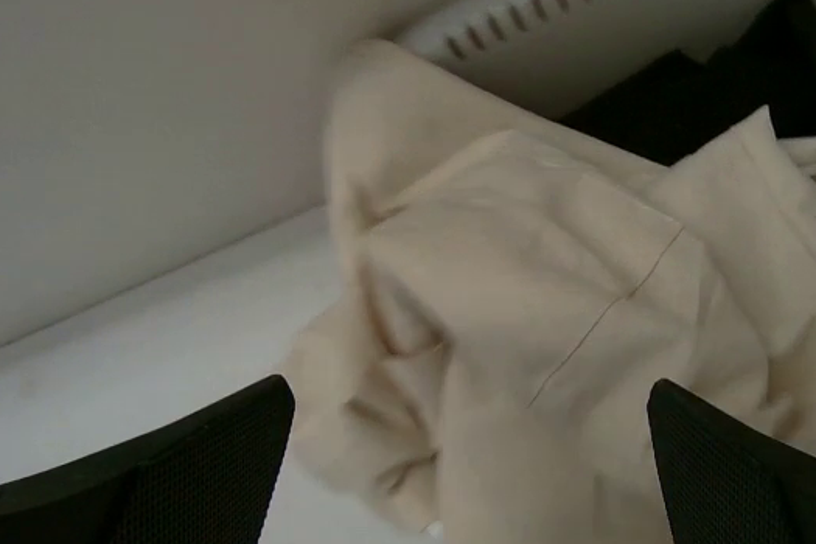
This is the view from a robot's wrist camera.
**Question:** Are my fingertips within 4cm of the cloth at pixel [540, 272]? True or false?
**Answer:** False.

